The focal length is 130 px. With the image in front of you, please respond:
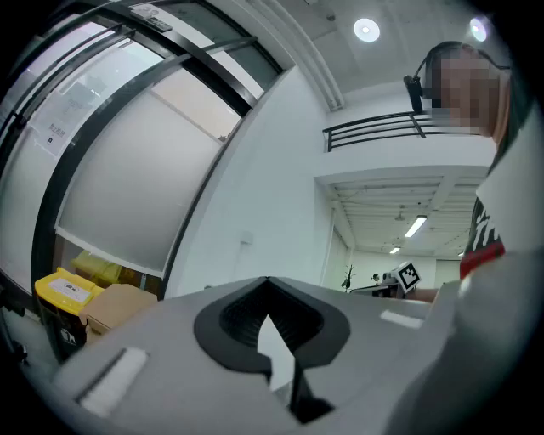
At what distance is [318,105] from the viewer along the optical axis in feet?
6.943

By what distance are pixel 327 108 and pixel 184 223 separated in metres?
3.764

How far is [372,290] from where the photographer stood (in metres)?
0.243

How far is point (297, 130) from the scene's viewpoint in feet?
4.689

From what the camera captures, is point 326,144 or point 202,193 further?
point 326,144

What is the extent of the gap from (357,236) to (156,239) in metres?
5.412

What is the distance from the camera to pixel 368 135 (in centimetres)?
159.6

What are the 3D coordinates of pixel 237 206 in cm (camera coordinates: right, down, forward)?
(-21.3, -6.9, 83.2)

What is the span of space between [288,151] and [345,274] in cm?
593.8

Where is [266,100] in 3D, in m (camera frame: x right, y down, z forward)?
(-0.032, -1.145, 1.011)

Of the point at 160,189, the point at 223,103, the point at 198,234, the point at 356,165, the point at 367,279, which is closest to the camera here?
the point at 198,234

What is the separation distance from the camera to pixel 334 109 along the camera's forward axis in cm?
240.8

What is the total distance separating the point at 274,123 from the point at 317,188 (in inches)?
44.83

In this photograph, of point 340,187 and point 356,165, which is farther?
point 340,187

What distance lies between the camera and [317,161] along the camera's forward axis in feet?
5.913

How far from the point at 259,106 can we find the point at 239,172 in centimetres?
82.4

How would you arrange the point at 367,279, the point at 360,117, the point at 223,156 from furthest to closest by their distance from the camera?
the point at 367,279 → the point at 360,117 → the point at 223,156

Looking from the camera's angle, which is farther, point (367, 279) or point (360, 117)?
point (367, 279)

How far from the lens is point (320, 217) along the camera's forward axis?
2003mm

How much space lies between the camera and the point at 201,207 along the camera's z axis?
28.94 inches

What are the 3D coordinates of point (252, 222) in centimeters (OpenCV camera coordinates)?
(-13.0, 4.2, 93.4)

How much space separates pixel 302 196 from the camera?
4.908 ft

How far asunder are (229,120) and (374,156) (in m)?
1.731
